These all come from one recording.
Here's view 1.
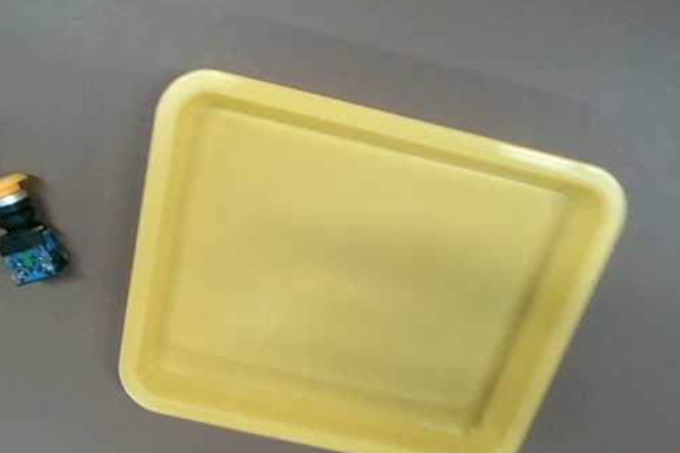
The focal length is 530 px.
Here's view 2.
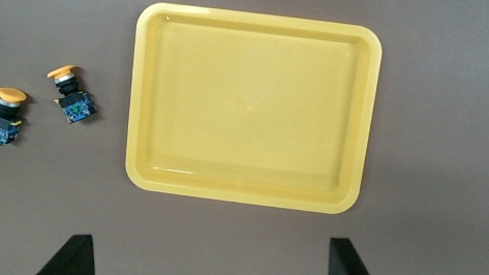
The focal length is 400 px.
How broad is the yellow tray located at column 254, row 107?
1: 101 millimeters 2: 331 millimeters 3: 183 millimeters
2
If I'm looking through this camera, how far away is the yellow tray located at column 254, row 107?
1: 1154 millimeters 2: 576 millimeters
2
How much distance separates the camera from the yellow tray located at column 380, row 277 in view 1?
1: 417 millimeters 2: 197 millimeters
1
